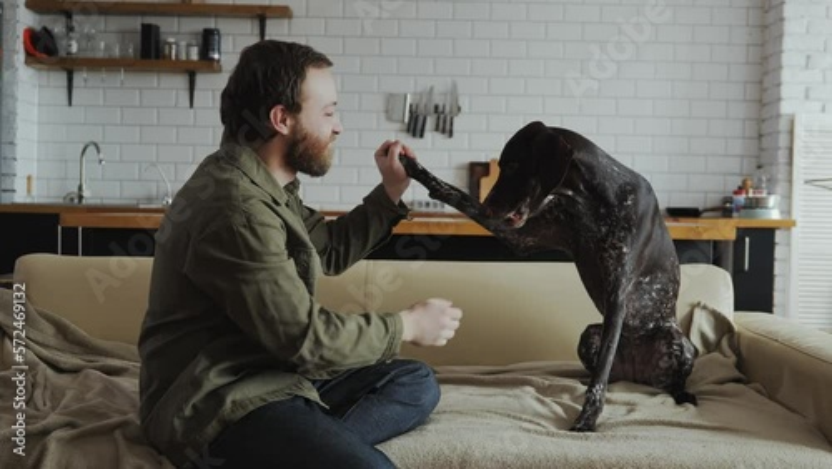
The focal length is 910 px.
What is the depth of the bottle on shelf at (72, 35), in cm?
605.9
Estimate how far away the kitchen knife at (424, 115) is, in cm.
614.5
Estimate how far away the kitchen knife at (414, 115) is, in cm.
615.2
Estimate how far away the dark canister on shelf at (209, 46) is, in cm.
600.4
